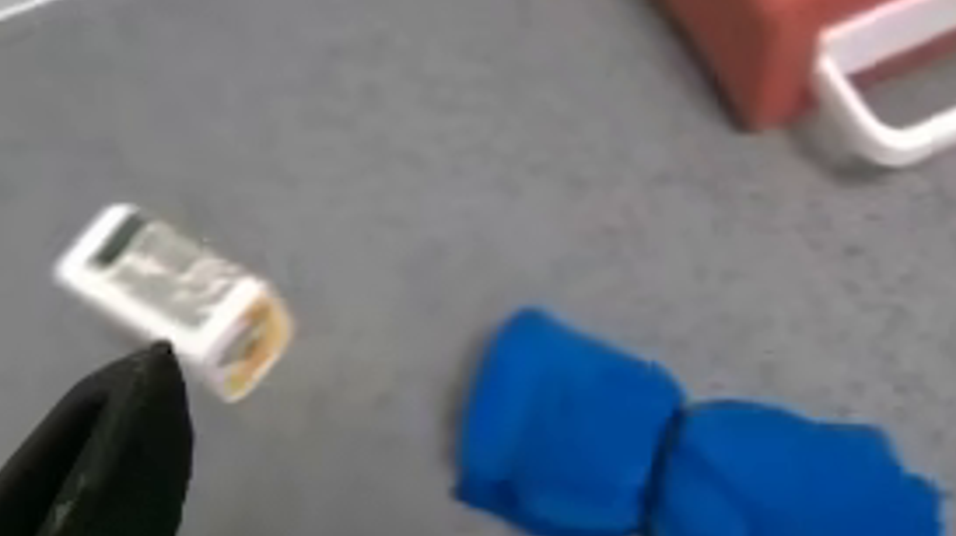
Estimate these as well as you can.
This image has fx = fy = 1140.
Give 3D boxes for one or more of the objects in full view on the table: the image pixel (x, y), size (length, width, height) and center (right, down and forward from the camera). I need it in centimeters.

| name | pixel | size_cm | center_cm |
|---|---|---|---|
| small white box | [222, 320] | [8.3, 4.2, 4.3] | [-11.5, 1.8, 45.1] |

